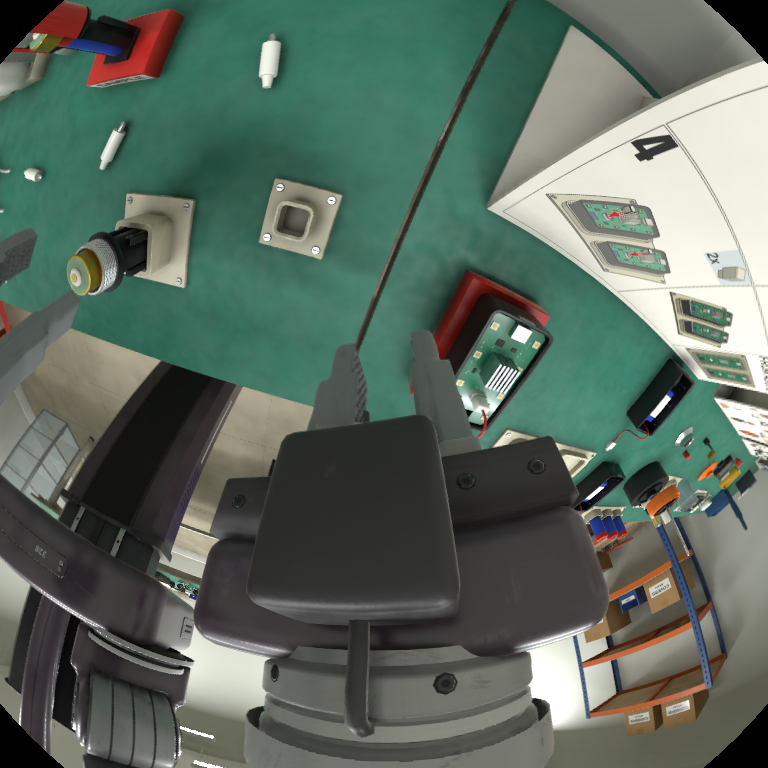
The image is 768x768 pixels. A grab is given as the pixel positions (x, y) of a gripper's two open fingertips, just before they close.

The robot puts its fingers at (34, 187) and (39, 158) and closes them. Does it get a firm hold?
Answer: Yes

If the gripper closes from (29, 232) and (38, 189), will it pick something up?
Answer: No

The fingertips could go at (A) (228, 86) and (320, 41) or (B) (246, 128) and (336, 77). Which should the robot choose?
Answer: A

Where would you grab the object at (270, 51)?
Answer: [[248, 65], [296, 59]]

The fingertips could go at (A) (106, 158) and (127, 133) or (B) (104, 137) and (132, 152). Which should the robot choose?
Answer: B

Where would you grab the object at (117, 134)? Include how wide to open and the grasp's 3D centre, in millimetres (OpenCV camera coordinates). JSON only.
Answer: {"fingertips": [[108, 132], [123, 156]], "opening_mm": 36, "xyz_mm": [-221, -198, 117]}

